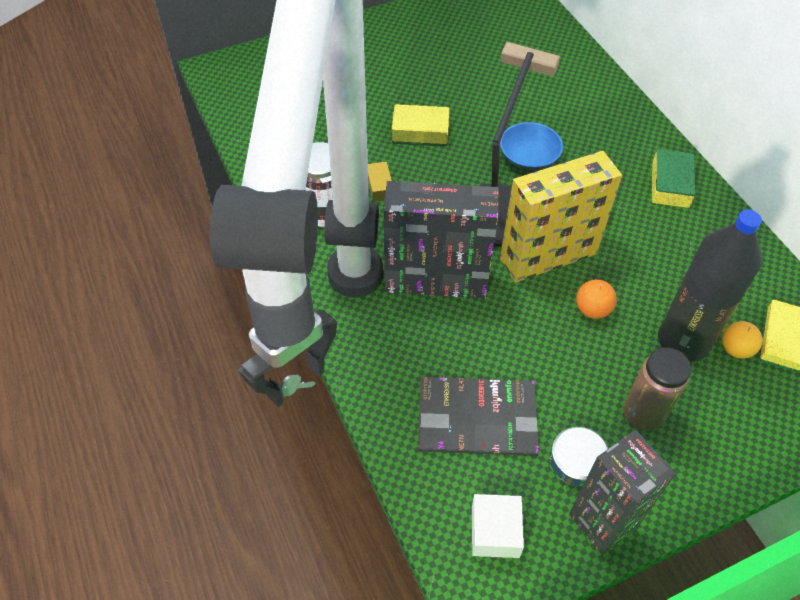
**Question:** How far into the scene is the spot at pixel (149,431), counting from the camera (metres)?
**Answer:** 2.05

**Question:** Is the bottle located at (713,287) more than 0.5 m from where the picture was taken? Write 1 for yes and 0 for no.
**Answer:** 1

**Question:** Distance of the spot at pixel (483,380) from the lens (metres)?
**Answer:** 1.32

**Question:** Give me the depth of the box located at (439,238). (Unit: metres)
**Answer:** 1.29

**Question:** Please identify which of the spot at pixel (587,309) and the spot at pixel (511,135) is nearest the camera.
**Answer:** spot at pixel (587,309)

